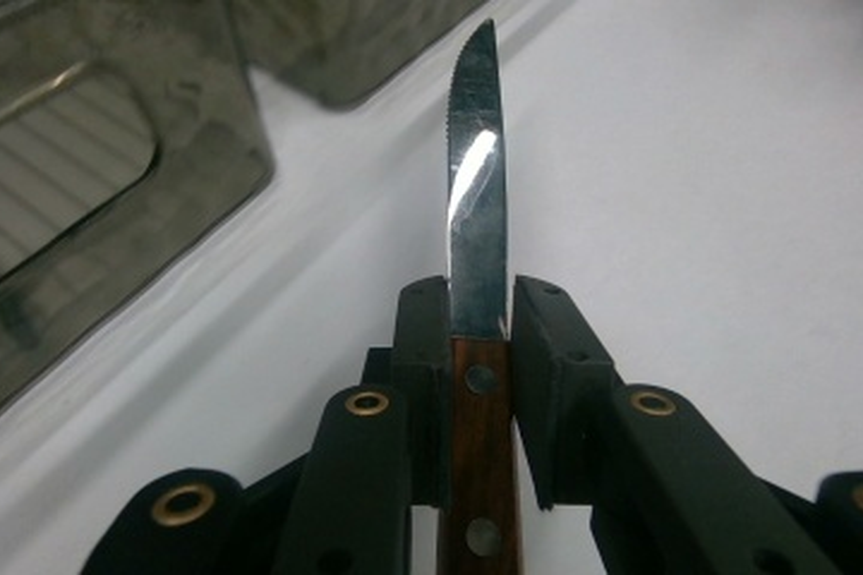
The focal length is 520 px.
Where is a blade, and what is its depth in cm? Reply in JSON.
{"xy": [478, 293], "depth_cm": 9.7}
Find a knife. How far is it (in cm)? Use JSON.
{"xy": [478, 521], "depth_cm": 7.8}
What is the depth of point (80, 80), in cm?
10.4
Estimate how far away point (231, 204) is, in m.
0.160
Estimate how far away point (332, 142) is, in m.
0.182
